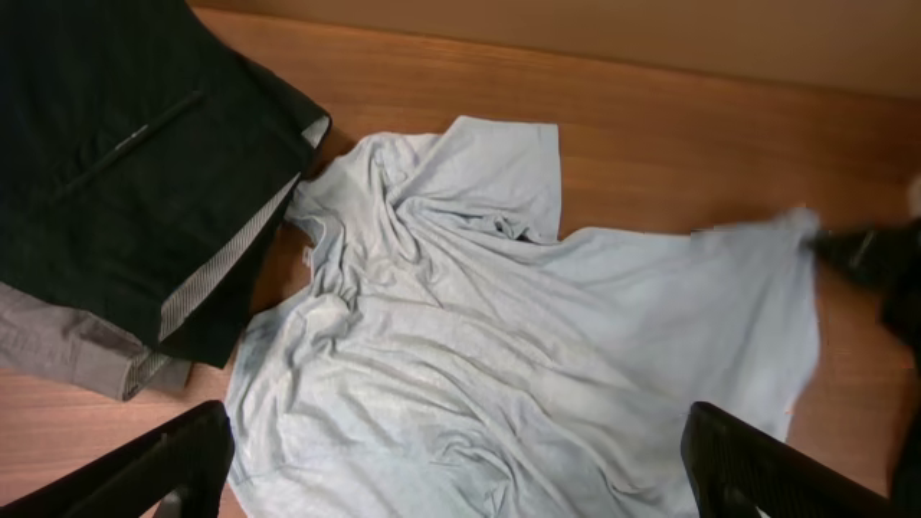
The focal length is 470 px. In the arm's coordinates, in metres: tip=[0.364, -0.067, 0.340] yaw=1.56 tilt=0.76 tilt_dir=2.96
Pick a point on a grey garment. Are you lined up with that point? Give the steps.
Grey garment: pixel (471, 380)
Where the gripper would land if lowered vertically: (395, 405)
Gap right in the image ≈ 0.071 m
Gap up in the image ≈ 0.024 m
Image right, in the arm's axes = (cos(yaw), sin(yaw)) = (cos(1.56), sin(1.56)) = (0.011, 1.000)
Image up, in the arm's axes = (-sin(yaw), cos(yaw)) = (-1.000, 0.011)
Move = gap right × image right + gap up × image up = 0.071 × (0.011, 1.000) + 0.024 × (-1.000, 0.011) = (-0.023, 0.071) m
Target = tip + move = (0.364, -0.067) + (-0.023, 0.071) = (0.341, 0.004) m
Distance to move = √((-0.023)² + 0.071²) = 0.075 m
Lined up (within 0.02 m)? 0.075 ≥ 0.02, so no
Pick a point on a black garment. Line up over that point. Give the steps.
Black garment: pixel (154, 146)
Where the gripper would land if lowered vertically: (395, 405)
Gap right in the image ≈ -0.189 m
Gap up in the image ≈ 0.182 m
Image right, in the arm's axes = (cos(yaw), sin(yaw)) = (cos(1.56), sin(1.56)) = (0.011, 1.000)
Image up, in the arm's axes = (-sin(yaw), cos(yaw)) = (-1.000, 0.011)
Move = gap right × image right + gap up × image up = -0.189 × (0.011, 1.000) + 0.182 × (-1.000, 0.011) = (-0.184, -0.187) m
Target = tip + move = (0.364, -0.067) + (-0.184, -0.187) = (0.180, -0.254) m
Distance to move = √((-0.184)² + (-0.187)²) = 0.262 m
Lined up before moving (within 0.02 m)? 0.262 ≥ 0.02, so no
